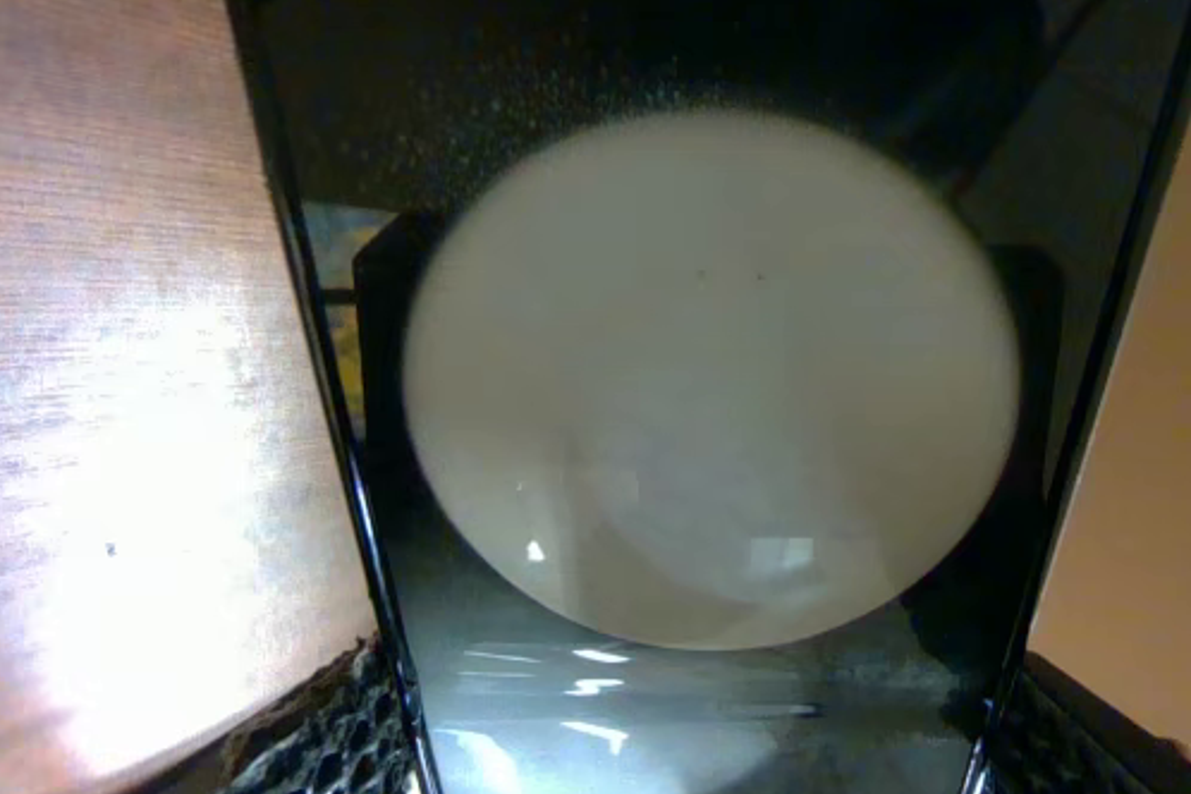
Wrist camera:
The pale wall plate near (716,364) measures 5.7cm across.
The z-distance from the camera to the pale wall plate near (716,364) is 7.3cm.
